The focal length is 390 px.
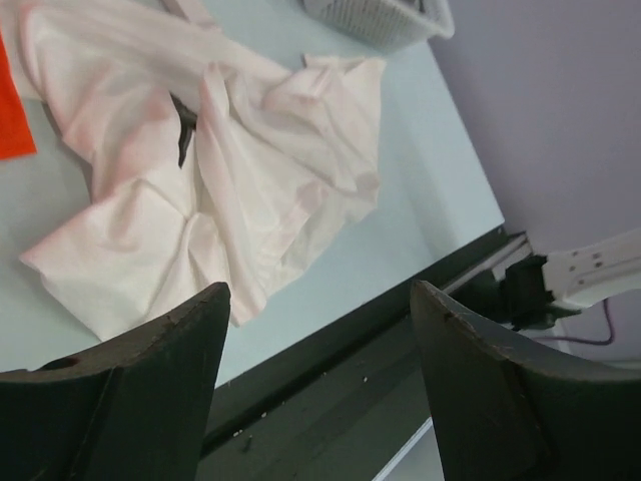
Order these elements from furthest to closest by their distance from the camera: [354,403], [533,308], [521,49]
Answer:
[521,49], [533,308], [354,403]

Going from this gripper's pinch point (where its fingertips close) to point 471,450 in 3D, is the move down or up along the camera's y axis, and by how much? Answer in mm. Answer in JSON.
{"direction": "down", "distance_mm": 31}

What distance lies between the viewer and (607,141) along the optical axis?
671 mm

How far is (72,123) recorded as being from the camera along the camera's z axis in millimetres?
289

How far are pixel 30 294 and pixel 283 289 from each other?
0.688 ft

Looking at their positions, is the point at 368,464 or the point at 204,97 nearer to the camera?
the point at 204,97

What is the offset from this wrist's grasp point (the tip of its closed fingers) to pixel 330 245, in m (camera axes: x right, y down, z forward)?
(0.009, -0.016, 0.308)

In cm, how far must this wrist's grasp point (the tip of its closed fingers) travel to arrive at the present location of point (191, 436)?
6.5

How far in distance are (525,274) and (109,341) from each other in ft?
1.67

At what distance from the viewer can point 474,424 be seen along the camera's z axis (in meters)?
0.09

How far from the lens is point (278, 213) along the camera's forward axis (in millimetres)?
371

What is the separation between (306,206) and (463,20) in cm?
65.1

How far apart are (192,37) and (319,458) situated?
1.422 feet

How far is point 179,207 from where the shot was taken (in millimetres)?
306

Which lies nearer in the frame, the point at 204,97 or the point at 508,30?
the point at 204,97

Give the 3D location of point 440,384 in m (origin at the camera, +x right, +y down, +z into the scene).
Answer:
(0.034, 0.041, 0.114)

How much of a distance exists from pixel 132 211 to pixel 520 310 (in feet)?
1.48

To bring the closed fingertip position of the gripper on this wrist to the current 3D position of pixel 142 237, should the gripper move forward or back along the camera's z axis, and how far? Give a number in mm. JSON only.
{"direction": "forward", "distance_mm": 126}

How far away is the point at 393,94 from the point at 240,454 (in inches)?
22.00

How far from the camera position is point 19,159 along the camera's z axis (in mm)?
283

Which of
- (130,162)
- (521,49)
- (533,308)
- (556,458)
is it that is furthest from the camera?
(521,49)

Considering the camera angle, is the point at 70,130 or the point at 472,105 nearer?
the point at 70,130

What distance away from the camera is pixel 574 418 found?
54 millimetres

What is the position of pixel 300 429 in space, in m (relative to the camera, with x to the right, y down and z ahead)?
(-0.022, 0.174, 0.364)

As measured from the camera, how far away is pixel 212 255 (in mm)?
306

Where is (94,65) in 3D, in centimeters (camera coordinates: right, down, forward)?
(-19.8, -15.4, 33.5)

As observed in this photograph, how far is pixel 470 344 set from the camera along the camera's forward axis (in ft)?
0.30
